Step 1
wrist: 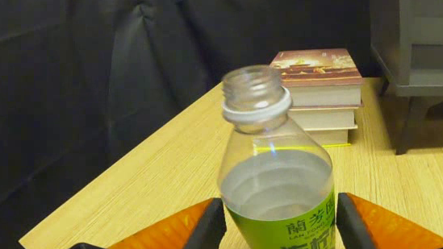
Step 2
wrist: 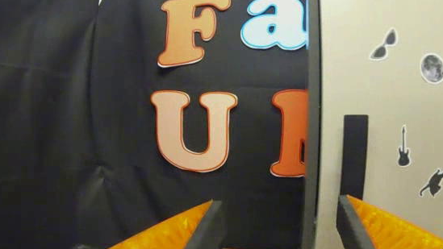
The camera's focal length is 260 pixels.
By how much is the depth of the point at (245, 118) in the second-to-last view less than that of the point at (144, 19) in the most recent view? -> 79.1 cm
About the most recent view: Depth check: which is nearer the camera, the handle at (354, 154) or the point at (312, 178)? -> the handle at (354, 154)
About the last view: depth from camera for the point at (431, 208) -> around 26.4 cm
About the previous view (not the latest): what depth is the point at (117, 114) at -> around 84.3 cm
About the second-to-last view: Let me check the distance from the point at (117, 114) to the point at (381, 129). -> around 78.3 cm
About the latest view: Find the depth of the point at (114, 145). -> around 94.0 cm
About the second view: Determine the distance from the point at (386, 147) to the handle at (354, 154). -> around 4.9 cm
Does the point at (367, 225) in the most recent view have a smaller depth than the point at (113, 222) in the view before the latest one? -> yes
